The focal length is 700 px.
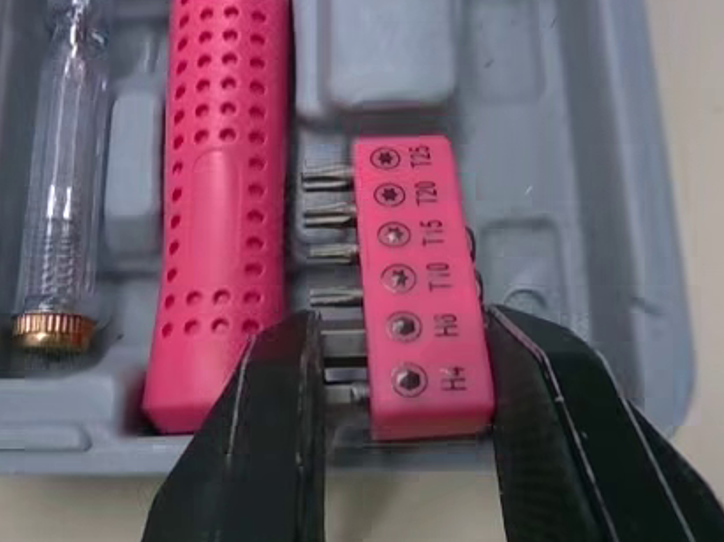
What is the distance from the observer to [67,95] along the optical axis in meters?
0.125

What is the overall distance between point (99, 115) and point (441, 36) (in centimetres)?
6.5

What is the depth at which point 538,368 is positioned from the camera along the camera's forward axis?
2.92 inches

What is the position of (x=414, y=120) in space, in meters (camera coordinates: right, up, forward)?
(0.009, 0.026, 0.118)

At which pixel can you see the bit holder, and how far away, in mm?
(411, 241), 103 mm

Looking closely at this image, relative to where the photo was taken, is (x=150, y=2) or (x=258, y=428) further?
(x=150, y=2)

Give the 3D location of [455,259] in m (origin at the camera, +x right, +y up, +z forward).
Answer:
(0.014, 0.002, 0.101)

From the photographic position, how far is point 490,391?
0.295ft

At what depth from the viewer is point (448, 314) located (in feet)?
0.314

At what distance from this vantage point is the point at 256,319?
0.109 meters

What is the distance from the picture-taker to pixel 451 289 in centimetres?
9.8

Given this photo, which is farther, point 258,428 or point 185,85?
point 185,85

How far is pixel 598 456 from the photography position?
0.205 feet

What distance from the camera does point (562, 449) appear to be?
64 mm

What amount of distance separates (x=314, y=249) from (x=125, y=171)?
4.0 cm

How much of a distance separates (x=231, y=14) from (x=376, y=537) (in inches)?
3.73

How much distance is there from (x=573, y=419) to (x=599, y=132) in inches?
2.53

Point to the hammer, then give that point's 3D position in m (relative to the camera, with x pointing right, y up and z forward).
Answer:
(224, 125), at (-0.023, 0.024, 0.115)
